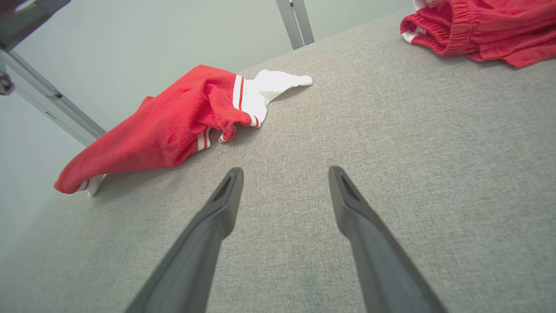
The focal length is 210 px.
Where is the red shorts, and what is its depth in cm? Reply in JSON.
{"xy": [478, 22], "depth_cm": 18.3}
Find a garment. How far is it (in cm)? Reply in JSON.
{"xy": [174, 121], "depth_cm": 25.2}
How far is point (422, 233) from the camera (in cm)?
14.1
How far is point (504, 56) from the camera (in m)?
0.187
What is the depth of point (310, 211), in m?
0.179
